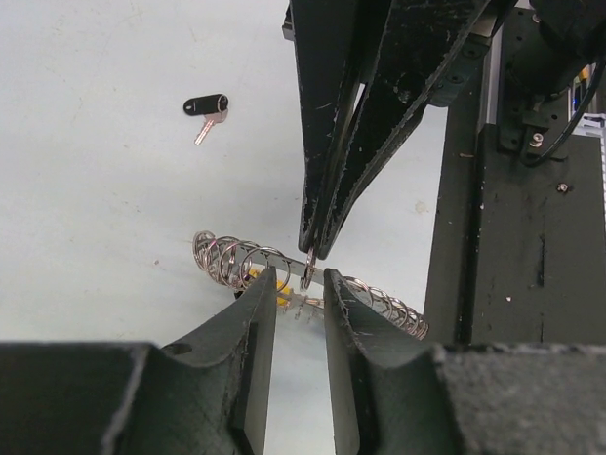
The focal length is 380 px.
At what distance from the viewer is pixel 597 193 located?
37.3cm

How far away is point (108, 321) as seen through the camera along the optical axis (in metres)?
0.331

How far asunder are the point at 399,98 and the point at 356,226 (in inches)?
10.05

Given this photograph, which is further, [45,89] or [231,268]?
[45,89]

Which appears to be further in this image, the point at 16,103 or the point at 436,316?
the point at 16,103

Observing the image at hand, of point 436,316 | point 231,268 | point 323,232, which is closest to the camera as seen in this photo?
point 323,232

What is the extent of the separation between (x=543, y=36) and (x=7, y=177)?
0.544 meters

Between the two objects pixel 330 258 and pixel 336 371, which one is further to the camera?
pixel 330 258

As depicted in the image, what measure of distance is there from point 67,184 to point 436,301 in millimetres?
375

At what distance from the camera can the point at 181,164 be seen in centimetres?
38.8

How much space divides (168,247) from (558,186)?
0.384 m

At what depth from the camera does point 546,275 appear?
0.345 m

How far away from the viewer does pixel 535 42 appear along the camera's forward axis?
374 millimetres

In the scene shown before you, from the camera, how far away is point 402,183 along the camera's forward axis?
382 millimetres

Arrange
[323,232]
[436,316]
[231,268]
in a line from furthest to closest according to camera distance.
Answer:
[436,316]
[231,268]
[323,232]

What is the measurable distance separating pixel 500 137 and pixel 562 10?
116 mm

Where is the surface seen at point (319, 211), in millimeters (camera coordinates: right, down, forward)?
(6, -6, 146)

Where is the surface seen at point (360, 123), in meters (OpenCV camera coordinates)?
(0.018, -0.033, 0.122)

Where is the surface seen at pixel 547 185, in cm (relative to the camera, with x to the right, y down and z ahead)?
(24.4, -4.2, 37.7)

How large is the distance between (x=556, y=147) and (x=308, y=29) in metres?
0.368

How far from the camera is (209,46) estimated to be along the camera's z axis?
442 mm

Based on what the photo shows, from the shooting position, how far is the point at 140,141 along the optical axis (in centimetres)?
39.7

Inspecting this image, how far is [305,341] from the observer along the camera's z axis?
32.7cm
